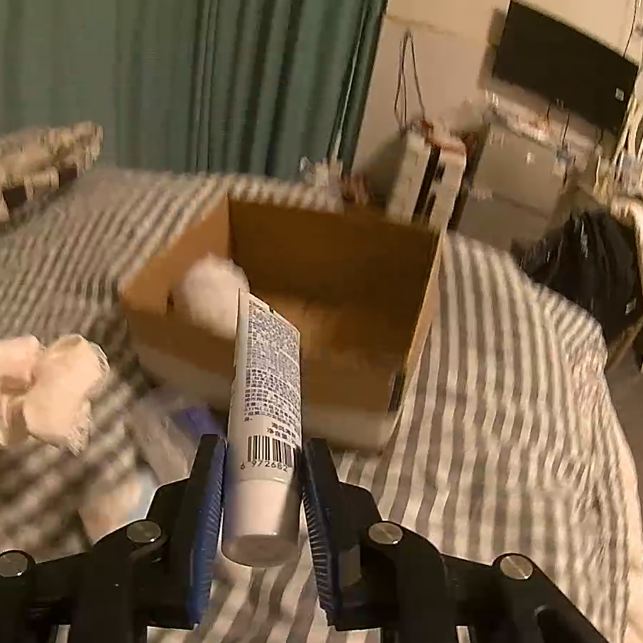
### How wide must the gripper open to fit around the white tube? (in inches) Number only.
0.8

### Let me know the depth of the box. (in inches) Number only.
17.2

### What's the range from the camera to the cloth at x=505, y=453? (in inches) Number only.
11.0

